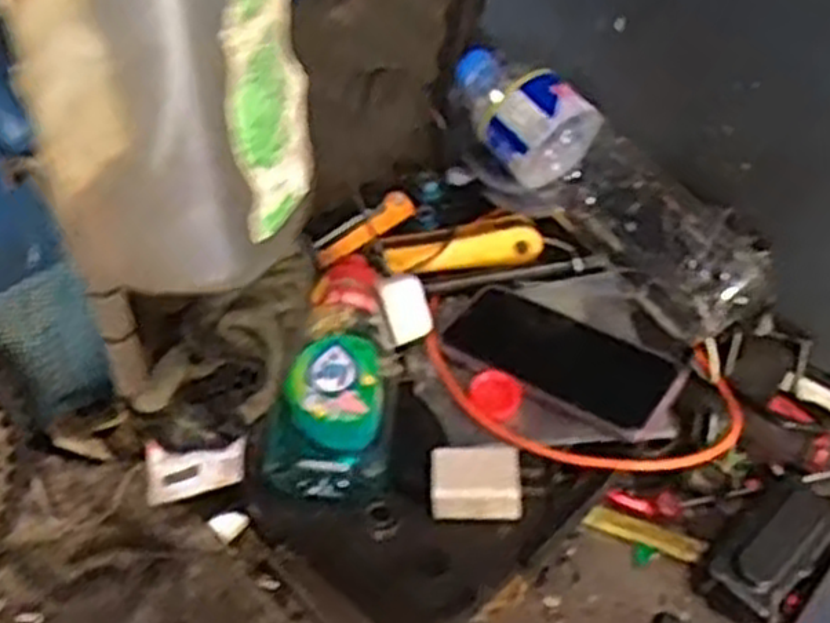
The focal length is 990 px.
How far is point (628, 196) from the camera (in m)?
0.700
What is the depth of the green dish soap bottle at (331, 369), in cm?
63.9
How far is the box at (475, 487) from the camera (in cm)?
58.5
